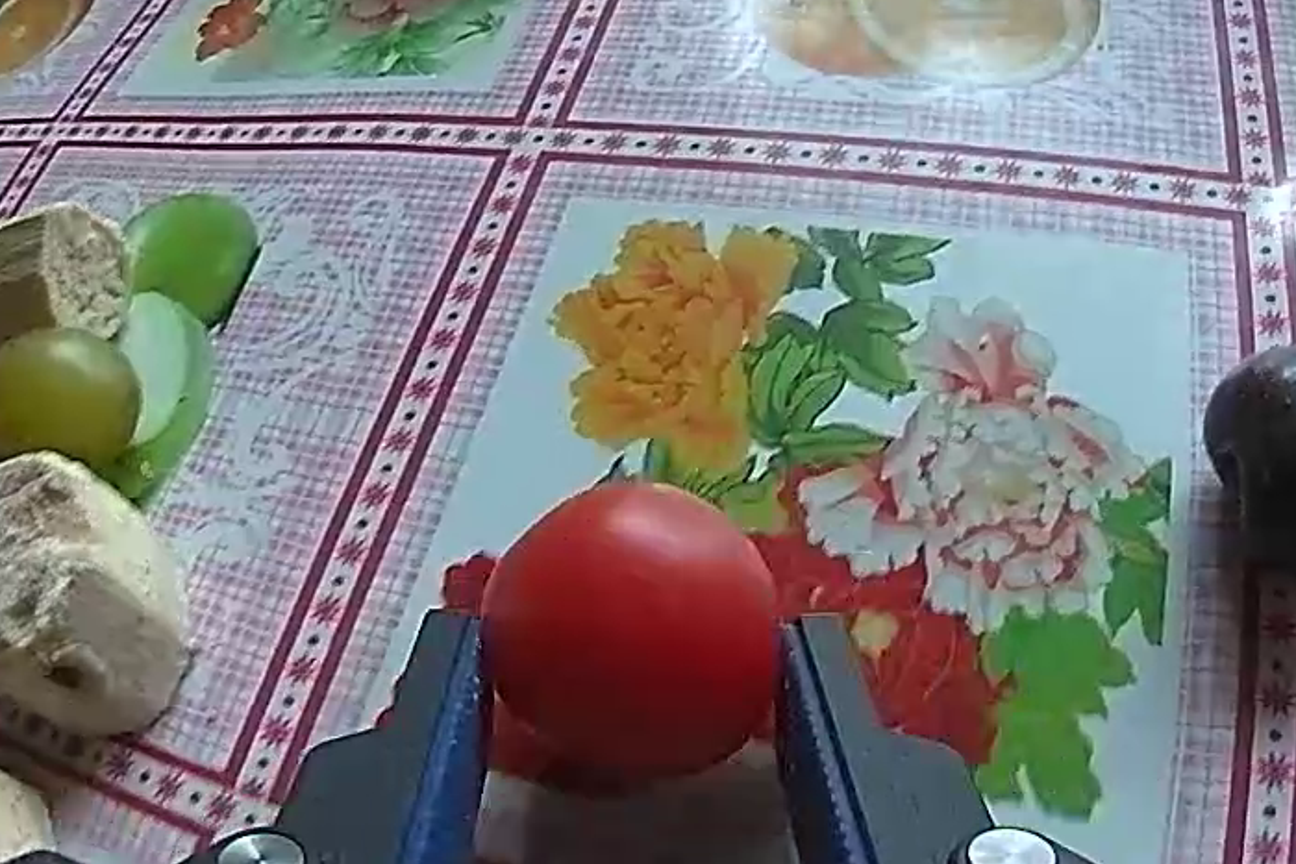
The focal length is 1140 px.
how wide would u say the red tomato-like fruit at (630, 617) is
1.2 inches.

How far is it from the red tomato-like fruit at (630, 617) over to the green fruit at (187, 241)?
5.4 inches.

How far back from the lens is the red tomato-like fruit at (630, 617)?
4.4 inches.

